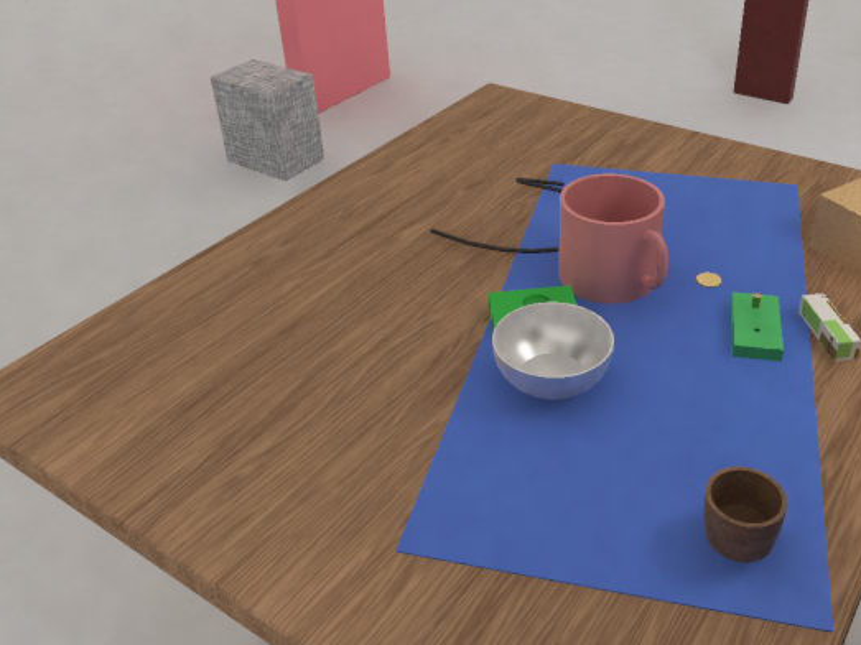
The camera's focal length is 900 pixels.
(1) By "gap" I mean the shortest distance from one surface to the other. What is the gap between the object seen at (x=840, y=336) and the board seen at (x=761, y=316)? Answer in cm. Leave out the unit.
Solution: 2.0
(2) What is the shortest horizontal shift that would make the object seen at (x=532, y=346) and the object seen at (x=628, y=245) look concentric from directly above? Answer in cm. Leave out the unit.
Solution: 16.8
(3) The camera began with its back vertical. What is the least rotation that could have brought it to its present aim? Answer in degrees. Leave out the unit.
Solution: 37
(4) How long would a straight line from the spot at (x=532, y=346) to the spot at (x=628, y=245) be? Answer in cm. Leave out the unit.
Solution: 13.1
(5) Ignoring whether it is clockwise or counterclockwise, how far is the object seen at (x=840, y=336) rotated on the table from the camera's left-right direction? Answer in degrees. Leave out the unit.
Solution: 85
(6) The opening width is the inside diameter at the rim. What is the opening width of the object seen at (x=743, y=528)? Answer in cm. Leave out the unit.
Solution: 4.7
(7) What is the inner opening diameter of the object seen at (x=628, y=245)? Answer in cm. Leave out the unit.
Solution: 9.1
